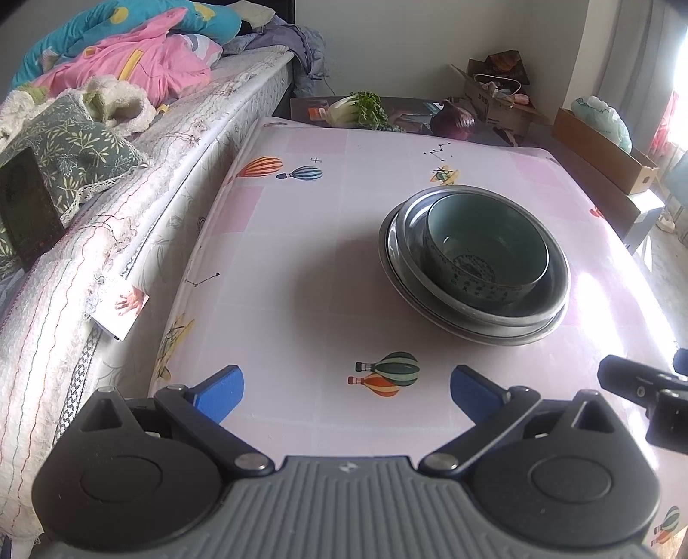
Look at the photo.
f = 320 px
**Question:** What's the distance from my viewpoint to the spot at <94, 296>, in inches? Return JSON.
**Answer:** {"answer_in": 9.4}

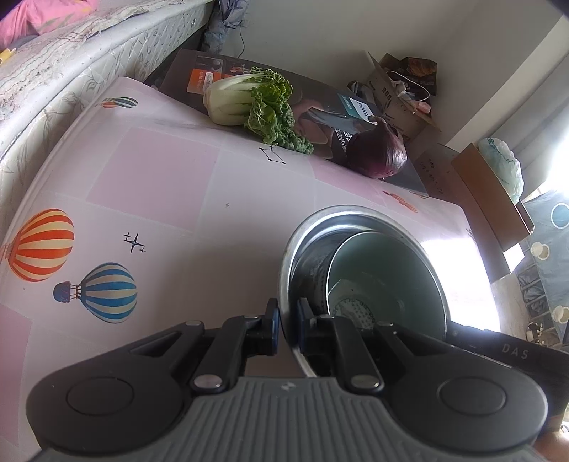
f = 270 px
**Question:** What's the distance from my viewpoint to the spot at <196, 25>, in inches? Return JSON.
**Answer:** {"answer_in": 32.8}

